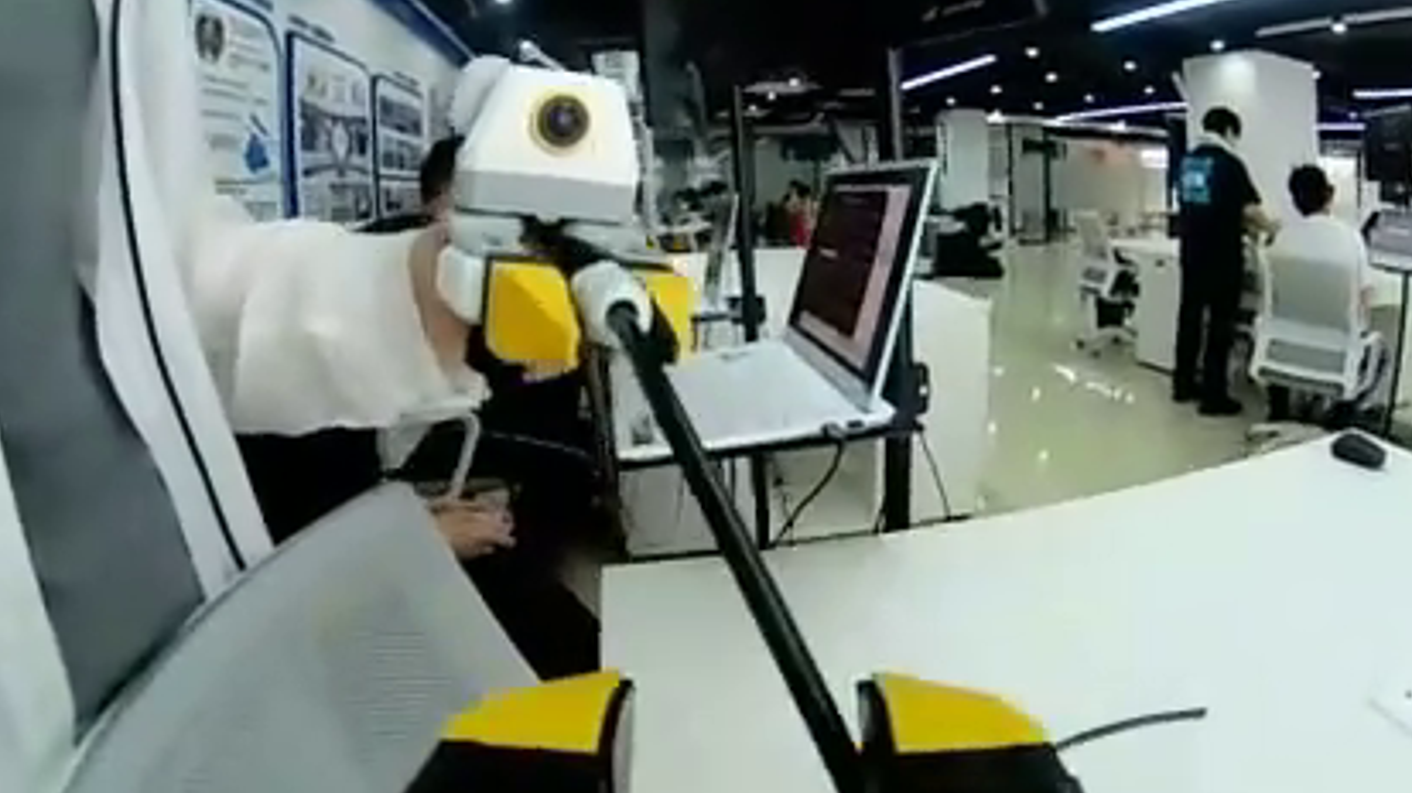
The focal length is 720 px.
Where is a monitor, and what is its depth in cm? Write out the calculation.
Location: (849, 299)
Opposite edges: (831, 370), (886, 166)
Size in the image = √((886 - 831)² + (370 - 166)²) = 211 px
Physical size ≈ 23.4 cm
Distance = focal length × physical size / size in the image = 720 × 23.4 / 211 = 79.8 cm
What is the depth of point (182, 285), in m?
0.300
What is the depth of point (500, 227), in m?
0.272
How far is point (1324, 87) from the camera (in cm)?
463.1
